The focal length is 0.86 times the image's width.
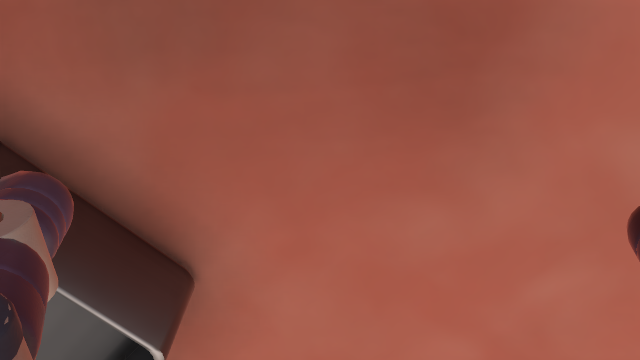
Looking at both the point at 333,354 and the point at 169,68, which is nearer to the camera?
the point at 169,68

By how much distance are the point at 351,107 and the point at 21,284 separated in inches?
4.66

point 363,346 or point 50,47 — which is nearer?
point 50,47

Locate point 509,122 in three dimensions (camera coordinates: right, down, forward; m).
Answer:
(0.064, -0.019, 0.186)

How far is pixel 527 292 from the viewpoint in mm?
218

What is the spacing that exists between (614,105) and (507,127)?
0.034 metres

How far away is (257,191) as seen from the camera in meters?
0.203

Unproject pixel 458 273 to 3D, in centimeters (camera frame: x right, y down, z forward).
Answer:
(5.4, 3.6, 21.6)

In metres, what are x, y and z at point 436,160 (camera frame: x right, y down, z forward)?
(0.041, -0.007, 0.194)

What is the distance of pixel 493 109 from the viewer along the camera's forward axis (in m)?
0.184

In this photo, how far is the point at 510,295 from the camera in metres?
0.219

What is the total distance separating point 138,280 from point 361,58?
0.109 meters

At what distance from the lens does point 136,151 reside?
19.8 cm

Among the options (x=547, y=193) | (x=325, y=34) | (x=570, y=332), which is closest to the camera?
(x=325, y=34)

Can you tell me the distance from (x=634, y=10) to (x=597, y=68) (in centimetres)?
1.9

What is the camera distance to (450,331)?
229 mm

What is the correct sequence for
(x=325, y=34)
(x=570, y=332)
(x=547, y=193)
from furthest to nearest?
(x=570, y=332) → (x=547, y=193) → (x=325, y=34)

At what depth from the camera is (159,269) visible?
20.7 centimetres

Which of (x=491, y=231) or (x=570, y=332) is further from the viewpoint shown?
(x=570, y=332)

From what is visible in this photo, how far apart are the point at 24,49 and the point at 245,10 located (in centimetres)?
7.6

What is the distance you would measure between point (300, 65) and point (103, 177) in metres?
0.085

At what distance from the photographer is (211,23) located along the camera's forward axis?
17.6 centimetres

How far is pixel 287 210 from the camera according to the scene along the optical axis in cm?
20.6
